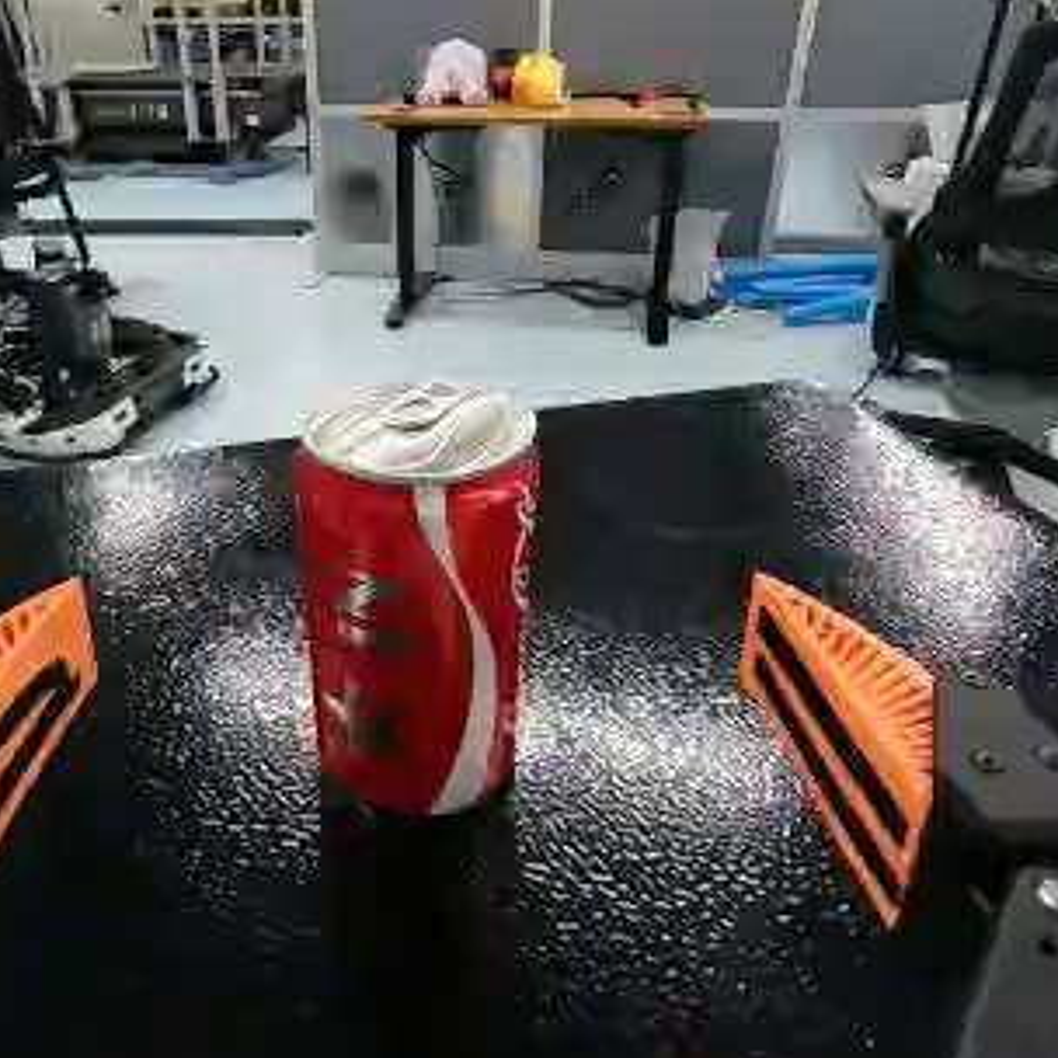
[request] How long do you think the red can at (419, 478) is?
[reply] Roughly 11.1 centimetres.
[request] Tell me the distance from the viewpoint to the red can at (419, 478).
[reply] Roughly 17.5 centimetres.
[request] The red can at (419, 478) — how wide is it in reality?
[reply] Roughly 5.2 centimetres.
